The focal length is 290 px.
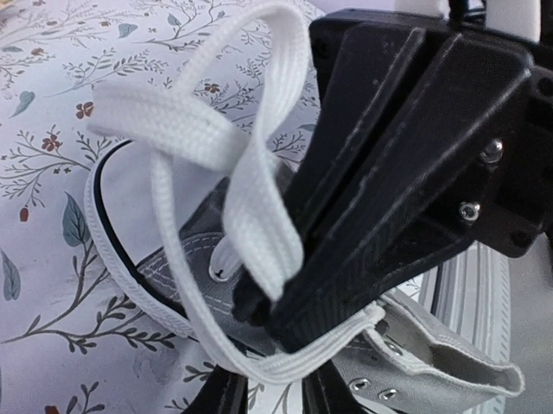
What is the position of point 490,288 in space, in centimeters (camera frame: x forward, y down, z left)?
(26.6, 9.8, -24.8)

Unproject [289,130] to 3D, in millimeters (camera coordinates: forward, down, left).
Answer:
(243, -61, -13)

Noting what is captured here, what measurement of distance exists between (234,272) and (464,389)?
129 mm

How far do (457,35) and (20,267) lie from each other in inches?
7.41

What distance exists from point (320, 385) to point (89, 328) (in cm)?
10.5

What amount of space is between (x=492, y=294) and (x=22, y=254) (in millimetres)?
411

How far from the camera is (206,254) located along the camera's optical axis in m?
0.106

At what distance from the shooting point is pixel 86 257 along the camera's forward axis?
124 mm

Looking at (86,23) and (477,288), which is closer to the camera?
(86,23)

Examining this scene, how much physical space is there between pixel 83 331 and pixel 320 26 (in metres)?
0.156

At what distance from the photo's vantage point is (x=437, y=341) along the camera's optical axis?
0.378 feet

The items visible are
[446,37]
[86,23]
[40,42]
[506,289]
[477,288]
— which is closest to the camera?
[446,37]

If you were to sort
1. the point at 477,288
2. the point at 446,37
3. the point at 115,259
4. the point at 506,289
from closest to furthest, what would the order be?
the point at 446,37 < the point at 115,259 < the point at 477,288 < the point at 506,289

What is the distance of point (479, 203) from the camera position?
0.217ft

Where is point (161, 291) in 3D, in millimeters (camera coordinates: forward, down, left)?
(104, 34, 43)

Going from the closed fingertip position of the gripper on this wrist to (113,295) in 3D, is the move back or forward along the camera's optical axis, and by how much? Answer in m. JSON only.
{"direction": "forward", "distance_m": 0.028}

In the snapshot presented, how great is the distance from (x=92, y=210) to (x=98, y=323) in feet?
0.172

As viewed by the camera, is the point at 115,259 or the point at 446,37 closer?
the point at 446,37

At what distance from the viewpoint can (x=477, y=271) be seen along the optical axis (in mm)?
271

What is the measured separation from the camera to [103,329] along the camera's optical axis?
0.364 feet

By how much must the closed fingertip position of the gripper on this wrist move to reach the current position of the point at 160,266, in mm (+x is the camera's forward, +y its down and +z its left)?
(9, -28, 43)

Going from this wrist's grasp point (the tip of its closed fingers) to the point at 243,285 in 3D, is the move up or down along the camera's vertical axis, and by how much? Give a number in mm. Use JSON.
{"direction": "up", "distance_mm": 37}

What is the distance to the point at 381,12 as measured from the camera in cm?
8.2

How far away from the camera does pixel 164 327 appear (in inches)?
4.79

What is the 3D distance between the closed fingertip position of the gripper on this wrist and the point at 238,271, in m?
0.033

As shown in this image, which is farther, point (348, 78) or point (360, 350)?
point (360, 350)

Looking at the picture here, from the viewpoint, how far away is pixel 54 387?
0.086m
